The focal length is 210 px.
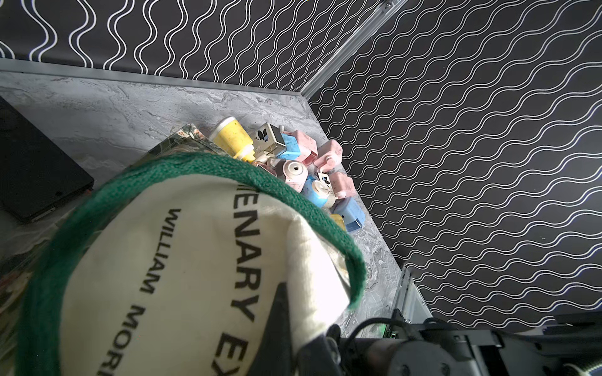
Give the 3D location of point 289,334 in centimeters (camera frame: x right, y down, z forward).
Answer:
(-0.3, 4.6, 6.7)

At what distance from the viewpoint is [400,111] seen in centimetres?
70.7

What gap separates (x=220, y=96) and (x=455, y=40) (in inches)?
26.12

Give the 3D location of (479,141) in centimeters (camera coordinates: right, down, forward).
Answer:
(52.1, -10.6, 60.4)

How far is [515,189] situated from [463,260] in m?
0.251

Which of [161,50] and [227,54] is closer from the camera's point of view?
[161,50]

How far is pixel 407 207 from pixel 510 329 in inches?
17.21

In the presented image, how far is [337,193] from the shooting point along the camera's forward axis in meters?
0.641

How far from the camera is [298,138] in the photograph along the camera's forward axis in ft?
1.896

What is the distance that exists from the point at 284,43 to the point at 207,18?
8.92 inches

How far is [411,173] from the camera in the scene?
2.377ft

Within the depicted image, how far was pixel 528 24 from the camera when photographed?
1.678 feet

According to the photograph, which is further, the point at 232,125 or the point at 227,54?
the point at 227,54

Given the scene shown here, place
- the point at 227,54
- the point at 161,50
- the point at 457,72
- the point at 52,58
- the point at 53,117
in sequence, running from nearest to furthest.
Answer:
the point at 53,117 → the point at 52,58 → the point at 161,50 → the point at 227,54 → the point at 457,72

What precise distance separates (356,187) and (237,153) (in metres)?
0.597

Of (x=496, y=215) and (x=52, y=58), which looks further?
(x=496, y=215)

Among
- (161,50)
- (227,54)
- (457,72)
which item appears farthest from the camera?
(457,72)

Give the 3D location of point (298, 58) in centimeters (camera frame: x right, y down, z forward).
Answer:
(0.1, -35.9, 65.8)

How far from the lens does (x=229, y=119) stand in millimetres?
376

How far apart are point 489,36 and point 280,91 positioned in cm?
60.5

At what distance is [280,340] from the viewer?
6.4cm

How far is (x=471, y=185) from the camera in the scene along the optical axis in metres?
0.632

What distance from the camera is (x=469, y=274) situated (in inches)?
26.80
